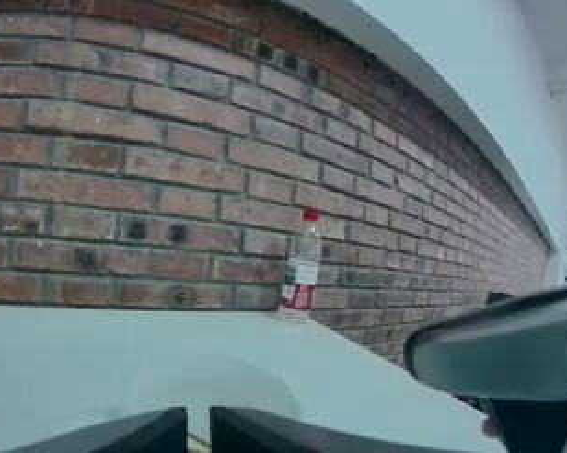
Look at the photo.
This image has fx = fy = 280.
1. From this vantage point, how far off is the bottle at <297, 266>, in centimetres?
54.6 cm
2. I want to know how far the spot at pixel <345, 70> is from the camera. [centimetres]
72.3 cm
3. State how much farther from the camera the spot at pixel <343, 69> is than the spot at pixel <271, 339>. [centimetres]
26.8 cm
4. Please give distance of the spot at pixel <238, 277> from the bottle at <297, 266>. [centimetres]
12.1 cm
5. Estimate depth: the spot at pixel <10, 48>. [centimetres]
28.8 cm
